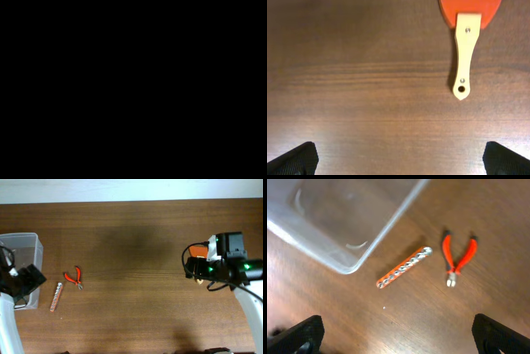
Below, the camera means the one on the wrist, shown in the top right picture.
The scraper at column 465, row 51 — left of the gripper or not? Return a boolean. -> False
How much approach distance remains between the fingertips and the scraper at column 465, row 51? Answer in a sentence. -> The forward distance from the fingertips along the gripper's pointing direction to the scraper at column 465, row 51 is 0.188 metres.
